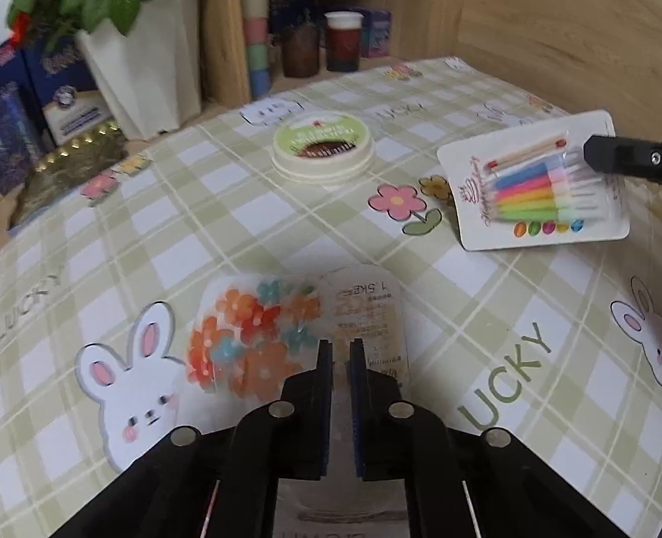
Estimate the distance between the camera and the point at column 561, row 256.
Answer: 19.1 centimetres
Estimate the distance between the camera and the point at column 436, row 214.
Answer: 21.5 centimetres
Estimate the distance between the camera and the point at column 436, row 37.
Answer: 51.5 centimetres
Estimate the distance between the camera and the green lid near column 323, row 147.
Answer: 23.2 centimetres
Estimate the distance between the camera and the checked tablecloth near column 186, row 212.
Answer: 21.8 centimetres
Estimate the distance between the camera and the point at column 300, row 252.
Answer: 19.2 centimetres
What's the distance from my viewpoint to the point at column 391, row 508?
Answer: 10.4 centimetres
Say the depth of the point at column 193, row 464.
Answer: 5.9 centimetres
